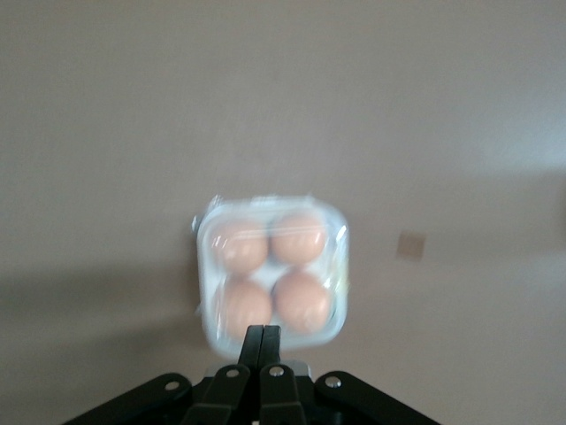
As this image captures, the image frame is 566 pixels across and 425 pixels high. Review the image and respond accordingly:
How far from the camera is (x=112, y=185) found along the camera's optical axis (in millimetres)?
253

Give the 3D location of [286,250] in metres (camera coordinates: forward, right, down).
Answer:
(0.243, 0.000, 0.024)

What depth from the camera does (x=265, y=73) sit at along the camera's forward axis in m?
0.285

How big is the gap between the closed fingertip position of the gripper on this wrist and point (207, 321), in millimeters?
98

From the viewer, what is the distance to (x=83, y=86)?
0.809ft

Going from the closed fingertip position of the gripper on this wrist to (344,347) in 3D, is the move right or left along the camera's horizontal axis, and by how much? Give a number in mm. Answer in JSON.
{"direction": "right", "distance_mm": 64}

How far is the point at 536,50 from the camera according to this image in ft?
1.210

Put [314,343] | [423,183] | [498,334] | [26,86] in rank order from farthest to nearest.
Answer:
1. [498,334]
2. [423,183]
3. [314,343]
4. [26,86]

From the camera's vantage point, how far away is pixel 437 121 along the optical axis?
335mm

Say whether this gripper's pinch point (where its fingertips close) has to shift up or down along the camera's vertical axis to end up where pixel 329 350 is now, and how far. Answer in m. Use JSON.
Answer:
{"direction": "down", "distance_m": 0.058}

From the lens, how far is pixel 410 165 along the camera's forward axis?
0.327 m

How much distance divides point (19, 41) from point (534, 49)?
47.6 cm

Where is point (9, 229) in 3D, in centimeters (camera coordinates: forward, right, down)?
(23.5, -19.1, 0.9)

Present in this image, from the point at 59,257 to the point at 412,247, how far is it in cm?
29.7

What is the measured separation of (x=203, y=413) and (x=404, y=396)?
302 mm

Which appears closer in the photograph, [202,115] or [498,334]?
[202,115]

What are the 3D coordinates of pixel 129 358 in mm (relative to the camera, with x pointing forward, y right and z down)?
(259, -119, 108)

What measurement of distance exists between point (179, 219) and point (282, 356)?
145 millimetres

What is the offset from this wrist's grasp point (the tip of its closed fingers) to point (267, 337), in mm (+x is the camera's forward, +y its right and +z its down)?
(-16, 2, -10)

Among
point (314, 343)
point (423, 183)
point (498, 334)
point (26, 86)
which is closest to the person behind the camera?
point (26, 86)

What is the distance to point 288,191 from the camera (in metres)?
0.293

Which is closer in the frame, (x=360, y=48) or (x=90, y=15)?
(x=90, y=15)

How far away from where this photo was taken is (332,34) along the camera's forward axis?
0.989ft

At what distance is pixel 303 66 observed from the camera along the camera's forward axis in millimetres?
295

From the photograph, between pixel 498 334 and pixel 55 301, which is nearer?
pixel 55 301

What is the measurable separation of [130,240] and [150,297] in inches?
1.82

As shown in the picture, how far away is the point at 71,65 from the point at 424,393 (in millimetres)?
417
